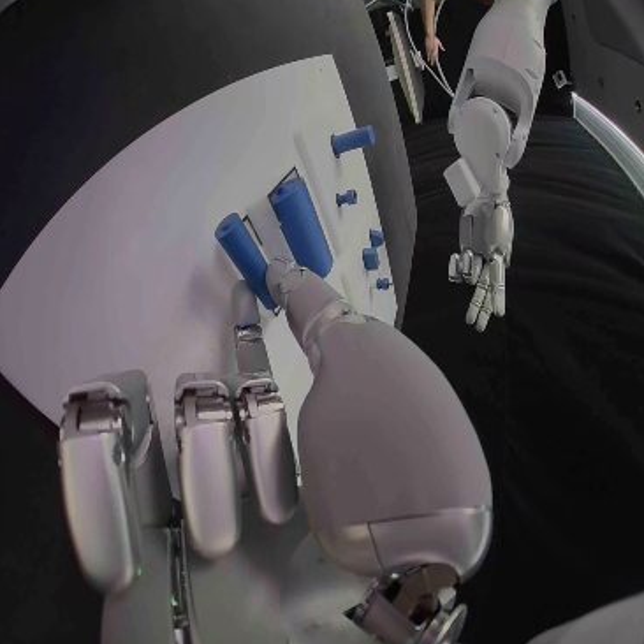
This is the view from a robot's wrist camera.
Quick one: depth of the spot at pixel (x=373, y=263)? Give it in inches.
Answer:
11.7
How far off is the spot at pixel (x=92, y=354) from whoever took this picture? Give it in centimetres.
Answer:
7.2
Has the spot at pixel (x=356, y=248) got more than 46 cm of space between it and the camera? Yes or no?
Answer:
no
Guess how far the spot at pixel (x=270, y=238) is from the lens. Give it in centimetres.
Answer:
15.1
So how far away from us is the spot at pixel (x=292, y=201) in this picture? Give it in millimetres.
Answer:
146
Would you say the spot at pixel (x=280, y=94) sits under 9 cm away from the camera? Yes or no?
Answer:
no
